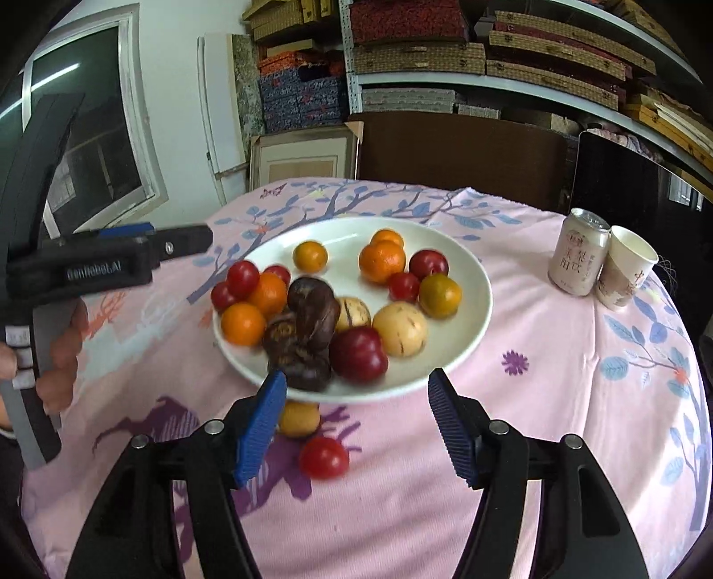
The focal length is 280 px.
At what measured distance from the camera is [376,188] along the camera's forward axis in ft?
1.652

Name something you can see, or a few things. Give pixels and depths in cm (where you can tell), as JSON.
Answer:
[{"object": "white plate", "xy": [473, 267], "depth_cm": 25.1}, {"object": "red fruit", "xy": [324, 458], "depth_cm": 13.8}, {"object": "pink drink can", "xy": [578, 258], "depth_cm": 22.5}, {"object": "paper cup", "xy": [626, 267]}, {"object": "yellow fruit", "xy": [297, 419], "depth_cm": 16.2}]

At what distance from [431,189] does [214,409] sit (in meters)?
0.496

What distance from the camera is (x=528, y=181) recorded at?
790 millimetres

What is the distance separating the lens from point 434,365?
183 mm

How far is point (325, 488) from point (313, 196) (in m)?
0.486

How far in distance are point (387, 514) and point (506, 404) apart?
0.114 metres

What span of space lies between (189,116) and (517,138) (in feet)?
4.673

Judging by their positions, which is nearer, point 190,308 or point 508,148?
point 190,308

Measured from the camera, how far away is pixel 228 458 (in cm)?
6.4

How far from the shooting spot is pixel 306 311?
0.186m

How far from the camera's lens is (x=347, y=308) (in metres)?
0.203

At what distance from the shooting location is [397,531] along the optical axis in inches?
4.66

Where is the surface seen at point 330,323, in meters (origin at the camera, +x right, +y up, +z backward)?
(-0.018, -0.013, -0.175)

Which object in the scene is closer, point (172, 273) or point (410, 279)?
point (410, 279)

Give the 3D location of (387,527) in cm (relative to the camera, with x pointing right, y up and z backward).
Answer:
(1.7, -13.1, -12.1)

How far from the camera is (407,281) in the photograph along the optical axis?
9.54 inches

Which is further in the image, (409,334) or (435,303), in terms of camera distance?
(435,303)
